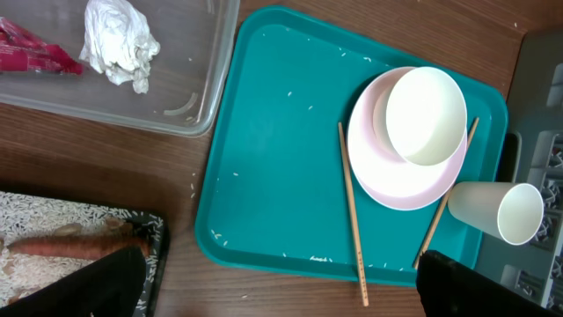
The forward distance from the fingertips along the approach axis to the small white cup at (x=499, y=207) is 21 centimeters.
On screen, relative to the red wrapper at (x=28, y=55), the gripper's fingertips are lower.
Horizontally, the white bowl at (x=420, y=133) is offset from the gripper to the right.
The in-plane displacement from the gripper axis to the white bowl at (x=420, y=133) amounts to 19 centimeters to the right and 7 centimeters down.
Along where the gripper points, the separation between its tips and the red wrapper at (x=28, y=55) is 19 centimeters.
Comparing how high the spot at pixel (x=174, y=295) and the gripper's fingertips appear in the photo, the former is lower.
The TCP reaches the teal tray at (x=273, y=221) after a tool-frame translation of 1 centimeter to the left, 15 centimeters down and 21 centimeters forward.
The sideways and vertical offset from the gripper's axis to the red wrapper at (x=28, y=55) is 22 centimeters to the left and 4 centimeters up.
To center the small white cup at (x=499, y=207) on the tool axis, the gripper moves 26 centimeters to the right and 13 centimeters down.
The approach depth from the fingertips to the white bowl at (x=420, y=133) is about 30 centimeters.
